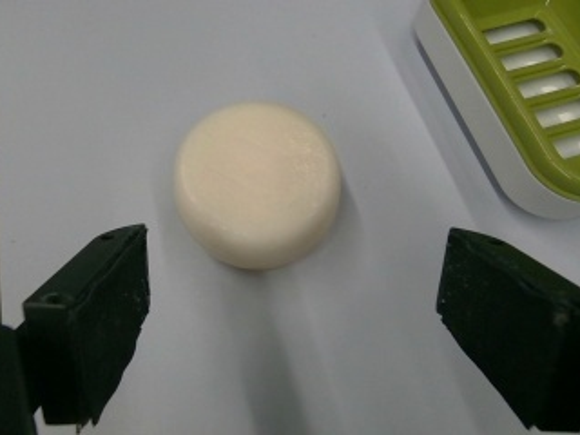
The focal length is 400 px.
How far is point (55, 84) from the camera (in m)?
0.202
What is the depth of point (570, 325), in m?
0.062
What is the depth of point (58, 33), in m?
0.215
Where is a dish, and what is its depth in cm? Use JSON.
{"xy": [541, 100], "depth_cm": 19.0}
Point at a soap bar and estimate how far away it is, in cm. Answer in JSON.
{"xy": [258, 183], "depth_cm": 14.1}
